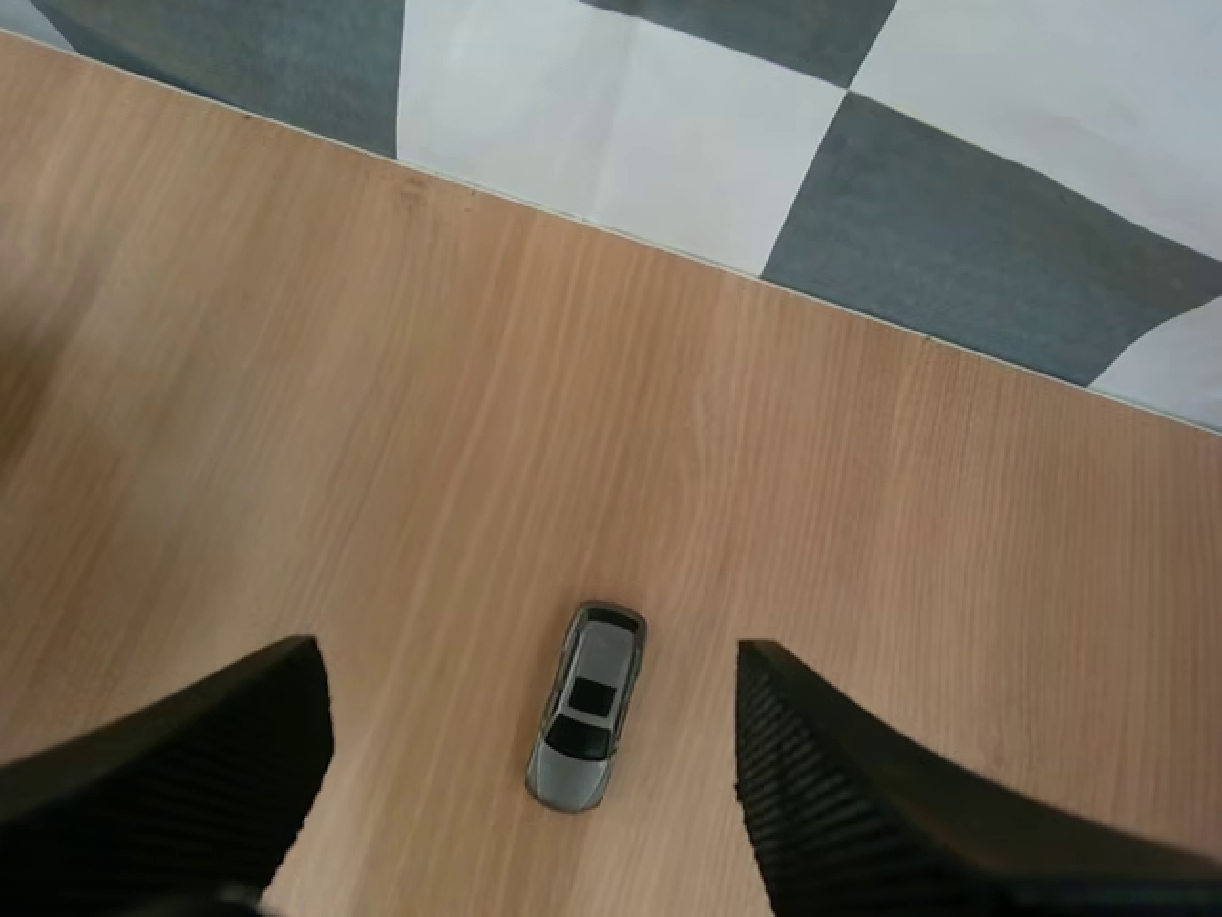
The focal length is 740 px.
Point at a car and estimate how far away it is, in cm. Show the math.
Pixel: (604, 640)
Opposite edges: (558, 808), (617, 606)
Size in the image = √((617 - 558)² + (808 - 606)²) = 210 px
Real size ≈ 6.6 cm
Depth = focal length · real size / size in the image = 740 · 6.6 / 210 = 23.3 cm
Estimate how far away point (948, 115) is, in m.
0.245
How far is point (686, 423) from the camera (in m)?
0.290
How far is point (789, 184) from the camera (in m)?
0.282
